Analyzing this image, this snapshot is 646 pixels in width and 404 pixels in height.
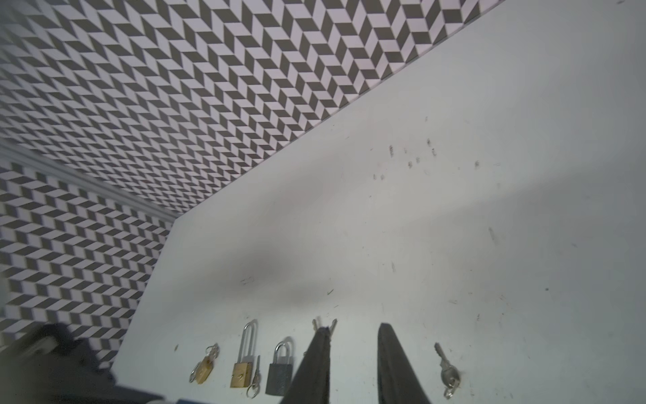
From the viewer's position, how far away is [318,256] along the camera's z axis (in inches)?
12.19

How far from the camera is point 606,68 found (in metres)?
0.20

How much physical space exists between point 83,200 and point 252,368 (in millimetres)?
778

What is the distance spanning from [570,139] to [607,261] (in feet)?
0.34

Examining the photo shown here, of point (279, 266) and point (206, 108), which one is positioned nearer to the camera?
point (279, 266)

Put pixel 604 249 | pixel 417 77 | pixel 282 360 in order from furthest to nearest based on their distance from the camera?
pixel 417 77 → pixel 282 360 → pixel 604 249

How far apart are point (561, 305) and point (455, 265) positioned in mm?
73

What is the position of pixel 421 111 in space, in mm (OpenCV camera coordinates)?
(103, -134, 309)

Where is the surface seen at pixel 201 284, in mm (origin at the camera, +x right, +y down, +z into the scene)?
(-311, 140, 476)

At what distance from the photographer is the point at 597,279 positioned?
150 millimetres

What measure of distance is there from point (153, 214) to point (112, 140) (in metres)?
0.30

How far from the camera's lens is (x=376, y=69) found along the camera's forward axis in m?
0.41

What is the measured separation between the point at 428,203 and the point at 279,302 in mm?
235

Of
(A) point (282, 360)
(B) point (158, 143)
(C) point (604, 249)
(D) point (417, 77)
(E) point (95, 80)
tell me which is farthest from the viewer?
(B) point (158, 143)

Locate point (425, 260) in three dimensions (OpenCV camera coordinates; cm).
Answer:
(7.8, 4.2, 22.3)

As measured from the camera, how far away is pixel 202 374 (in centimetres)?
33.7

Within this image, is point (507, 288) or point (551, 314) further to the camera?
point (507, 288)

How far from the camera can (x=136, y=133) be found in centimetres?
54.0

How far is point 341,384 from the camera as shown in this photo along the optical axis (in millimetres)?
220

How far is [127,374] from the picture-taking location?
19.81 inches

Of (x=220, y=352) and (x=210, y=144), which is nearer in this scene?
(x=220, y=352)

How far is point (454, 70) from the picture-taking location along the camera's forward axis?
30.6 cm

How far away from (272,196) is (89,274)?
2.048 feet
